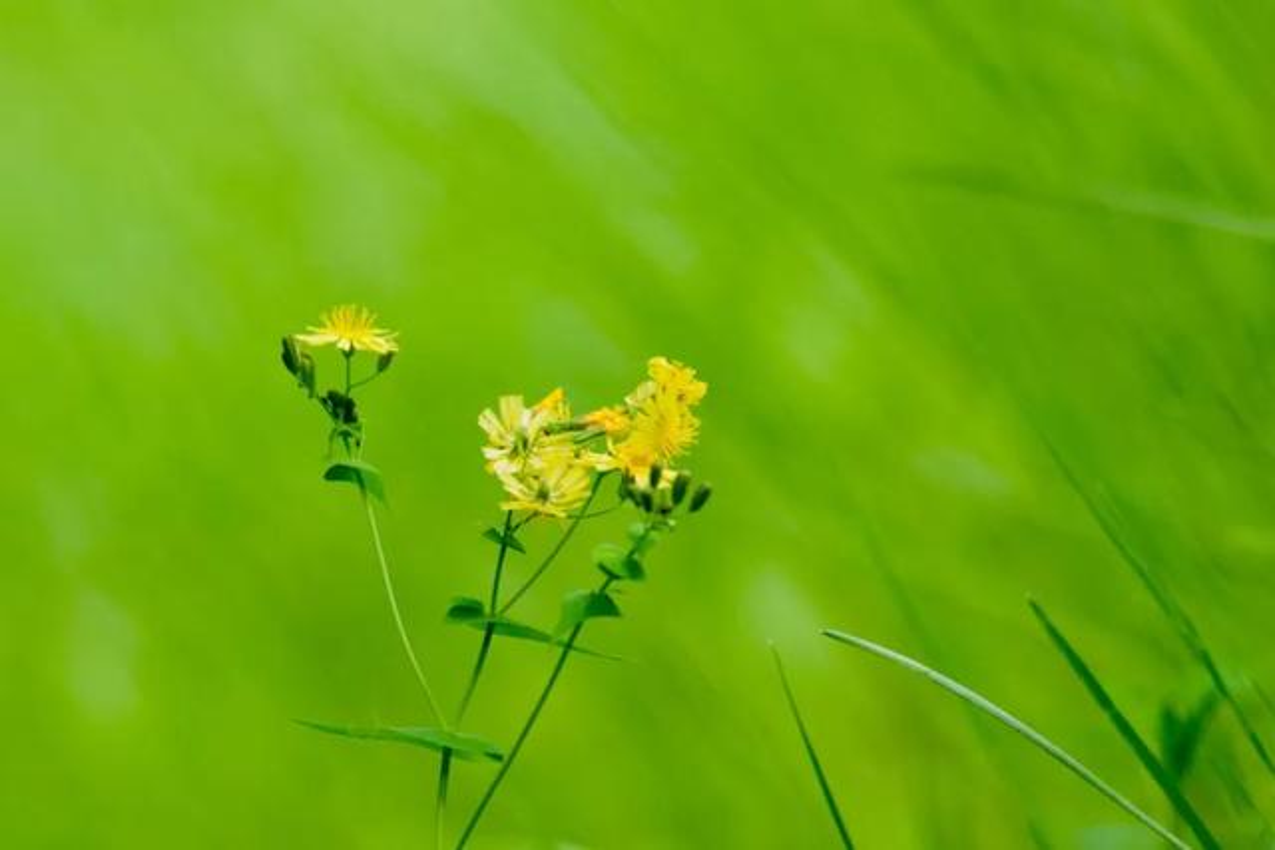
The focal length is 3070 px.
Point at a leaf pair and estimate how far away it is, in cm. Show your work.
Location: (512, 626)
Opposite edges: (447, 612), (616, 659)
Apparent size = sqrt((616 - 447)^2 + (659 - 612)^2) = 175 px
Actual size ≈ 4.6 cm
Depth = focal length * actual size / apparent size = 3070 * 4.6 / 175 = 80.7 cm
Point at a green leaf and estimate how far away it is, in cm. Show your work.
Location: (417, 739)
Opposite edges: (297, 721), (503, 751)
Apparent size = sqrt((503 - 297)^2 + (751 - 721)^2) = 208 px
Actual size ≈ 5.2 cm
Depth = focal length * actual size / apparent size = 3070 * 5.2 / 208 = 76.8 cm
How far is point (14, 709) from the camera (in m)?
1.06
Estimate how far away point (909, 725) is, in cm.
106.0
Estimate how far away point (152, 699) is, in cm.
106.2
